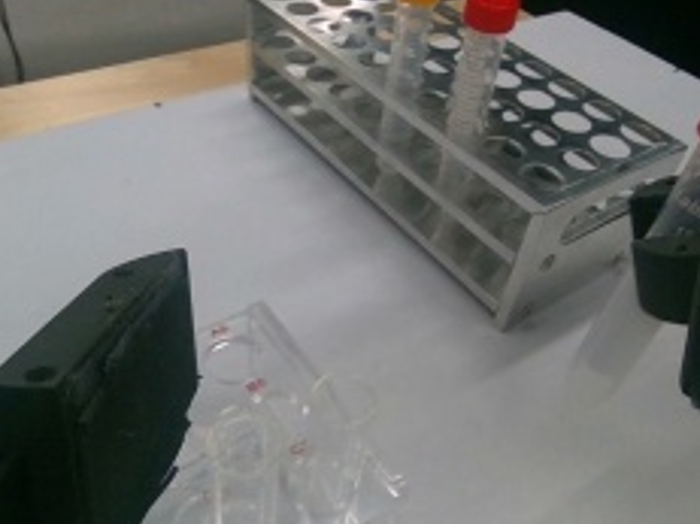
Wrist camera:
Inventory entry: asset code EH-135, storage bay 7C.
Input: How far away from the viewer does the spot at pixel (277, 289) sit (mm)? Format: JSON
Output: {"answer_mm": 314}
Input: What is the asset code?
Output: EH-135
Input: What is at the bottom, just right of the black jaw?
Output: It is a clear plastic piece with round shapes and small red marks.
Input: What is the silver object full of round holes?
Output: A metal test tube rack.
Input: Roughly how much farther back than the spot at pixel (95, 328) is the metal tube rack at (519, 155) (mm)? Format: JSON
Output: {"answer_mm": 212}
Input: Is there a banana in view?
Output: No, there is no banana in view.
Input: Is the spot at pixel (186, 483) in excess of 80 mm from the lens? Format: JSON
Output: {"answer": true}
